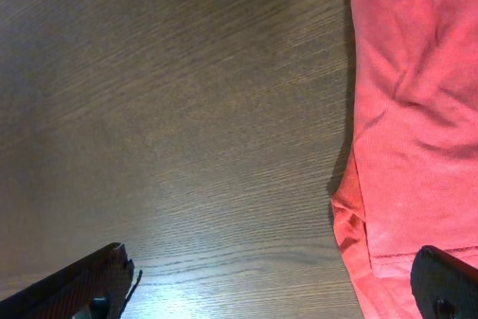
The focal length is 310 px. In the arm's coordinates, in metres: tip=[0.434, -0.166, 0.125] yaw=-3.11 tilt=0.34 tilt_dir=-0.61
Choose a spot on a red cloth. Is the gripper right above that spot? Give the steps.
Red cloth: at (459, 180)
Going straight down, the gripper lands at: (322, 155)
Gap right in the picture ≈ 0.087 m
Gap up in the picture ≈ -0.008 m
Picture right, in the arm's axes = (cos(yaw), sin(yaw)) = (cos(-3.11), sin(-3.11)) = (-1.000, -0.032)
Picture up, in the arm's axes = (-sin(yaw), cos(yaw)) = (0.032, -1.000)
Move = gap right * picture right + gap up * picture up = 0.087 * (-1.000, -0.032) + (-0.008) * (0.032, -1.000) = (-0.087, 0.005) m
Target = tip + move = (0.434, -0.166) + (-0.087, 0.005) = (0.347, -0.161) m
Length of the move = sqrt((-0.087)^2 + 0.005^2) = 0.087 m
Lined up (within 0.02 m)? 0.087 >= 0.02, so no
